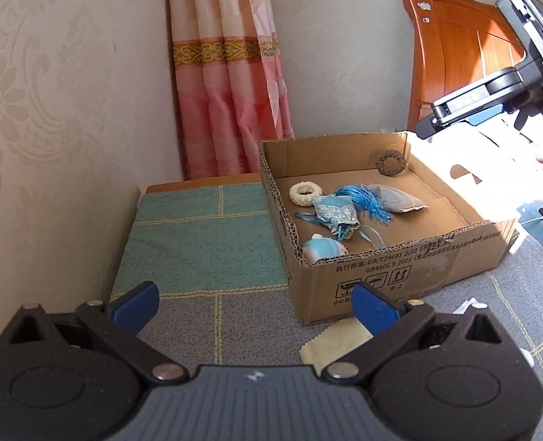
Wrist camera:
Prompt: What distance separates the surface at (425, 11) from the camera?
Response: Estimated at 861 mm.

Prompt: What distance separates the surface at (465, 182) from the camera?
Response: Estimated at 318 mm.

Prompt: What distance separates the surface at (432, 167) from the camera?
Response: Estimated at 384 mm.

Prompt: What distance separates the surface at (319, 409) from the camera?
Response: Estimated at 46 mm.

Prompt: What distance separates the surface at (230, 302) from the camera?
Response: Estimated at 269 mm.

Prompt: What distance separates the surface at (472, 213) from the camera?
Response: Estimated at 309 mm.

